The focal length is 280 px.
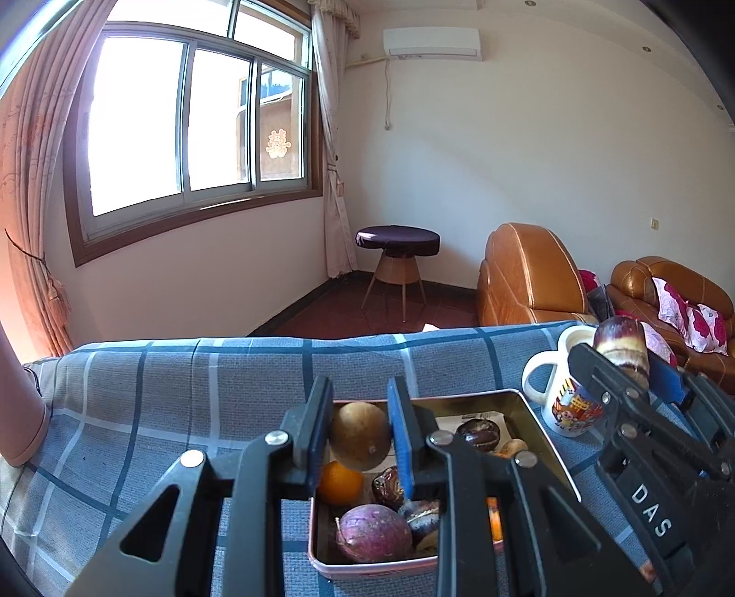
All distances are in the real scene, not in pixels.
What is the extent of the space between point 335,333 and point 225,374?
154.2 cm

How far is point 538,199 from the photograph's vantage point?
1.81 m

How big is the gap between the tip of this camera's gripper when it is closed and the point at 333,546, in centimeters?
14.3

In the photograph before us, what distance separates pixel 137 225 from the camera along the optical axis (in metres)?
0.85

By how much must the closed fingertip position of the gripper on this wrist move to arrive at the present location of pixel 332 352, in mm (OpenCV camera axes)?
(-28, 6, 166)

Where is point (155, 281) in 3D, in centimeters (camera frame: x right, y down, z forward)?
(-89.7, -14.4, 99.9)

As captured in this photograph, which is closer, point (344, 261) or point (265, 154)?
point (265, 154)

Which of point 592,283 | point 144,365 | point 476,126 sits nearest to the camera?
point 144,365

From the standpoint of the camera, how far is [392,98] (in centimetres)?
184.5

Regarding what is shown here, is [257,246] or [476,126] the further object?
[476,126]

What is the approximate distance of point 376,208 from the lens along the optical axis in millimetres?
2337

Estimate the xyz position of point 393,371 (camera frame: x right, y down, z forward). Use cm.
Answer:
(3.6, 6.0, 28.8)

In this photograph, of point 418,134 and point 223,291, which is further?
point 418,134

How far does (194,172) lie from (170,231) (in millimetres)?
381

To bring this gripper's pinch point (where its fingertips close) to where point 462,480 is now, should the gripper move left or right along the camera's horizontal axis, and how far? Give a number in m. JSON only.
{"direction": "right", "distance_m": 0.027}

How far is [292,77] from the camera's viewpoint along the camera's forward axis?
4.978ft

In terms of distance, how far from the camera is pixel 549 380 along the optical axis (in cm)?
26.6

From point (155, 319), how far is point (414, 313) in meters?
1.70

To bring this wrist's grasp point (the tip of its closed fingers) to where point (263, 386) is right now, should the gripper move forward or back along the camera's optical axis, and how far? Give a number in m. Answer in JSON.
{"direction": "forward", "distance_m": 0.141}

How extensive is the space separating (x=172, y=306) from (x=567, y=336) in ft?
4.59

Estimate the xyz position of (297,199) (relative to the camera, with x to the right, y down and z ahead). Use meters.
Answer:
(-0.439, -0.821, 1.861)

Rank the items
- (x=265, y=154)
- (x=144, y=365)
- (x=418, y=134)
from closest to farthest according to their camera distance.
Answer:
1. (x=144, y=365)
2. (x=265, y=154)
3. (x=418, y=134)

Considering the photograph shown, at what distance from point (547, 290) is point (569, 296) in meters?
0.10

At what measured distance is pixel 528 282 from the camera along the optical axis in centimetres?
96.0

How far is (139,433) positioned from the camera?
0.719ft

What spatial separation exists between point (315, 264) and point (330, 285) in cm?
25.5

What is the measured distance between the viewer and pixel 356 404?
10.5 cm
